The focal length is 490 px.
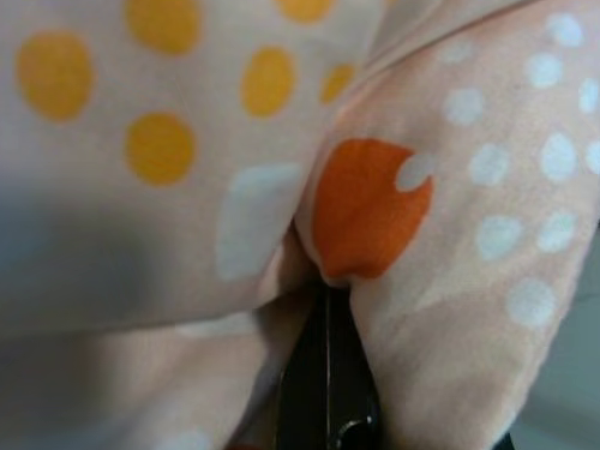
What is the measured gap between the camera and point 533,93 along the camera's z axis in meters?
0.075

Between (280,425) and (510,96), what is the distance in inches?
2.40

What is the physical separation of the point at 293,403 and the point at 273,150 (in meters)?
0.037

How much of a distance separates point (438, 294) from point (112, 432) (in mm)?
57

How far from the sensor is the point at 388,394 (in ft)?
0.234

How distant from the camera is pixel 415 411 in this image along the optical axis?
68mm

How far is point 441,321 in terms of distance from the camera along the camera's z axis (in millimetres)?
69

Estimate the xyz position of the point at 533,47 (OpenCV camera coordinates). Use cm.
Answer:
(3.9, -3.0, 7.8)

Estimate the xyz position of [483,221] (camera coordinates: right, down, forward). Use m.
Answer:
(0.027, -0.001, 0.070)

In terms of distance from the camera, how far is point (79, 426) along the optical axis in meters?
0.080

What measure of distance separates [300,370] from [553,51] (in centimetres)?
6.7

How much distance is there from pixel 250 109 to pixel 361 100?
0.023m

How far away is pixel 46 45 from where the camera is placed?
0.223 ft

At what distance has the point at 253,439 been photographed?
0.088m

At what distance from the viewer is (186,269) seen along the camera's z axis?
74 millimetres

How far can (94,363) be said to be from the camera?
0.261 ft

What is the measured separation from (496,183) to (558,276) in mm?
16

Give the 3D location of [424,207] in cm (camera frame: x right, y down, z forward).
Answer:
(1.9, -0.3, 7.2)
